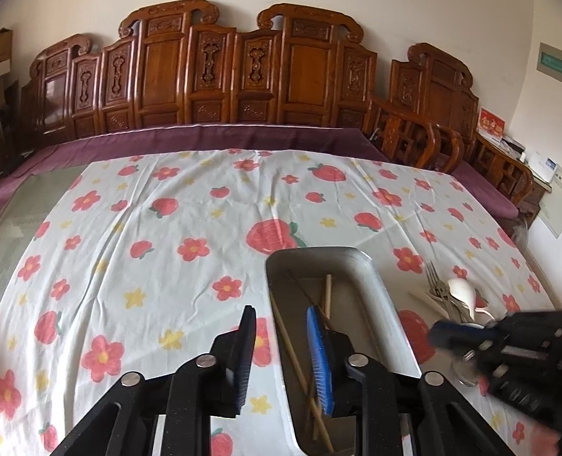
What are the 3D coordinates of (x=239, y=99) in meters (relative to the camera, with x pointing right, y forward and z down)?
(-0.193, 1.070, -0.612)

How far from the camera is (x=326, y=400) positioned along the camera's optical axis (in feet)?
0.209

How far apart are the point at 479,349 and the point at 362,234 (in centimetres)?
28.6

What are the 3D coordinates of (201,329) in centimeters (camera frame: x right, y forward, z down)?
(-8.5, 24.1, 10.5)

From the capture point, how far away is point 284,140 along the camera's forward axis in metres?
0.962

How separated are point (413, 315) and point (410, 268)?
0.087 metres

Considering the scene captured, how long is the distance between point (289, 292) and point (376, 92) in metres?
1.296

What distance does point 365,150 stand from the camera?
98.6 cm

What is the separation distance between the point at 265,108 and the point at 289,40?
0.375 meters

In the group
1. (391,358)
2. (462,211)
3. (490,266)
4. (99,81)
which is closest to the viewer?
(391,358)

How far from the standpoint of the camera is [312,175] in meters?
0.521

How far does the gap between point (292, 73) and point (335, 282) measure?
1.095 meters

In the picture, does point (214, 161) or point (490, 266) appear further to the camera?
point (214, 161)

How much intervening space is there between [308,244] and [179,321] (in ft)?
0.664

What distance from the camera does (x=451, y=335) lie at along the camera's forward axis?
5.33 inches

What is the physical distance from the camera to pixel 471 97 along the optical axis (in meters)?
1.113

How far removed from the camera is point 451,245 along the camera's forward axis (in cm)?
40.1

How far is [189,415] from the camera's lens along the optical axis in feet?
0.156

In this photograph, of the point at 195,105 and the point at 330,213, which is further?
the point at 195,105

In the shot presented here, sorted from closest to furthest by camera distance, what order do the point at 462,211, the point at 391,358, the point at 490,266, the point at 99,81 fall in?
the point at 391,358 < the point at 490,266 < the point at 462,211 < the point at 99,81

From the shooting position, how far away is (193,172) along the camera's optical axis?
486mm

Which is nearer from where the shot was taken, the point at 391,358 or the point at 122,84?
the point at 391,358

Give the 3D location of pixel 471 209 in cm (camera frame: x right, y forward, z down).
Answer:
(51.3, 53.8, -6.2)
